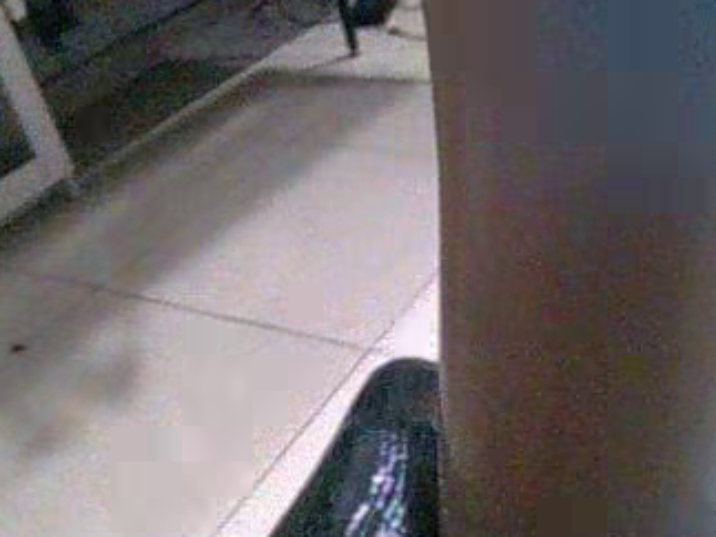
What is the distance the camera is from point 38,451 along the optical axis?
1131mm

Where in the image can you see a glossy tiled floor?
(156,342)

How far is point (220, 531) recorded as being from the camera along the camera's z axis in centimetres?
95.3

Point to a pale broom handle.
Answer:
[610,234]

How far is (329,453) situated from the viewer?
0.229 ft

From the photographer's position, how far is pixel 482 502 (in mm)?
56
